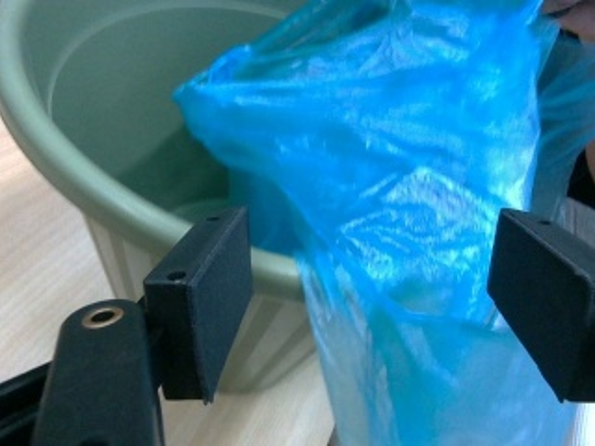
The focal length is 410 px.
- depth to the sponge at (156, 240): Not in the image
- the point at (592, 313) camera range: 6.6 cm
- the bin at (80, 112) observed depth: 19.5 cm
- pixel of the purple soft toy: Not found
